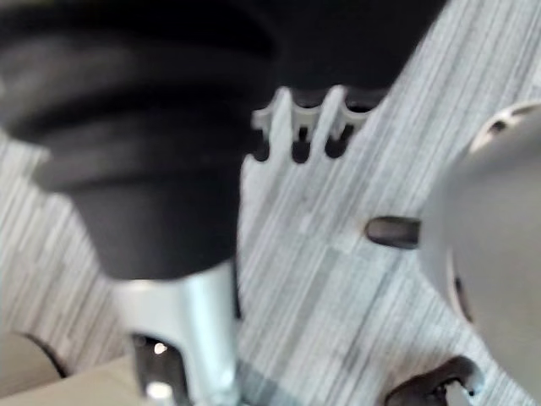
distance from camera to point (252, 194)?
Approx. 66.3 cm.

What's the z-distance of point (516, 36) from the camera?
Approx. 52.3 cm.

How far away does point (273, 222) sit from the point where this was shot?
Approx. 63.0 cm.

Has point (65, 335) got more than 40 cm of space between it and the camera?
Yes.

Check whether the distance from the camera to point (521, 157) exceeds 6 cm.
Yes.

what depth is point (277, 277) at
Approx. 60.2 cm.

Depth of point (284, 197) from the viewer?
Approx. 63.1 cm.

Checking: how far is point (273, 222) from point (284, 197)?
Approx. 6.7 cm.

